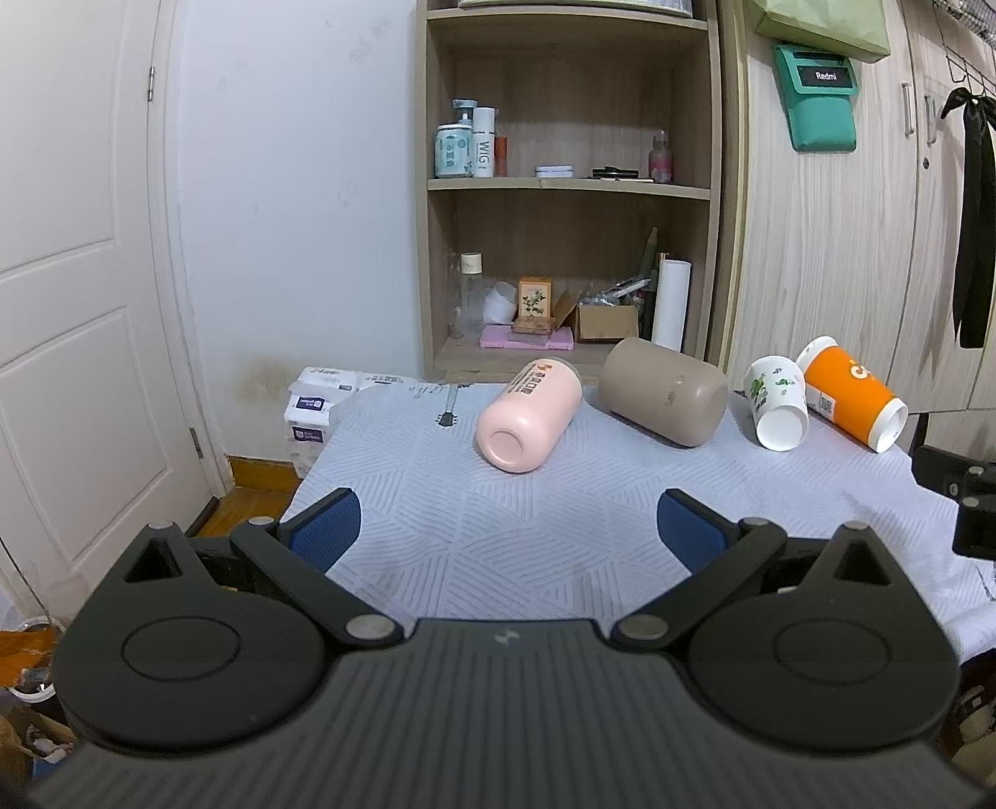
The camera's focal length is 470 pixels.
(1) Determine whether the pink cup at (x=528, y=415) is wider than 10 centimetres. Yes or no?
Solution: no
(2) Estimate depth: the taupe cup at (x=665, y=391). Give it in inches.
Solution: 14.6 inches
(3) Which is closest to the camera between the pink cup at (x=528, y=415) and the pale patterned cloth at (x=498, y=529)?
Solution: the pale patterned cloth
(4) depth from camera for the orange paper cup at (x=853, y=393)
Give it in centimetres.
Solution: 38.1 centimetres
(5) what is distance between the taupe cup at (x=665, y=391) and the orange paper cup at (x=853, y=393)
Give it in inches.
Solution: 9.0 inches
